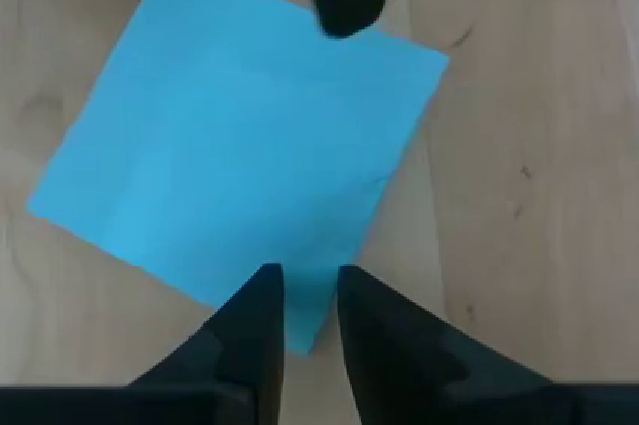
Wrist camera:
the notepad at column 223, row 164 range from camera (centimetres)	10.9
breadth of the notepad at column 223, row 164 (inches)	2.9
